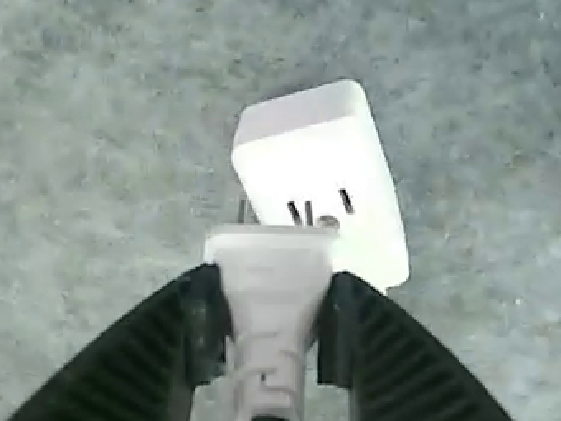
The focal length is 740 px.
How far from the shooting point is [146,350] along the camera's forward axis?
0.361ft

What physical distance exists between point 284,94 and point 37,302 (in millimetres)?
94

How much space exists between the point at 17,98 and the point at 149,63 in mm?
34

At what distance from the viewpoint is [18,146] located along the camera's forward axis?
0.187 meters

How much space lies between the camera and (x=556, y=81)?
0.163 metres

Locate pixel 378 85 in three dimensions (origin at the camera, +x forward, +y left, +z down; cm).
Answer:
(16.8, -2.2, -2.9)

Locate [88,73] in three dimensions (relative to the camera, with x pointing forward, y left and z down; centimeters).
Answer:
(17.5, 4.5, -3.2)

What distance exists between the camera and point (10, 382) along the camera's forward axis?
0.739ft

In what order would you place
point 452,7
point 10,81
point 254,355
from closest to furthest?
1. point 254,355
2. point 452,7
3. point 10,81

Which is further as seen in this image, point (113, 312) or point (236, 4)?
point (113, 312)

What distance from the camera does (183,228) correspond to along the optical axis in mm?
193

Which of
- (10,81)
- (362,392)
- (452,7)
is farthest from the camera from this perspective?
(10,81)

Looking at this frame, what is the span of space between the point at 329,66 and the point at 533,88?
1.83 inches

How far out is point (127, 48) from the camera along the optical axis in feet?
0.562

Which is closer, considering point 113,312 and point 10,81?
point 10,81

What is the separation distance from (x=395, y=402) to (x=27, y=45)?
0.122m

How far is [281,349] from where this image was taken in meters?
0.126

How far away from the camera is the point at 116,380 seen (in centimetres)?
10.3

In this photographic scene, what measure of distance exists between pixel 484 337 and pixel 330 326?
0.088 meters

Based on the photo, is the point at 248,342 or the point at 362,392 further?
the point at 248,342

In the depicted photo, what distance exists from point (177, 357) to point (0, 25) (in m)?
0.100

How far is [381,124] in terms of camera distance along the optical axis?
0.567ft

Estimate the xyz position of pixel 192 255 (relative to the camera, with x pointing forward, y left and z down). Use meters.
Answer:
(0.197, 0.023, 0.012)
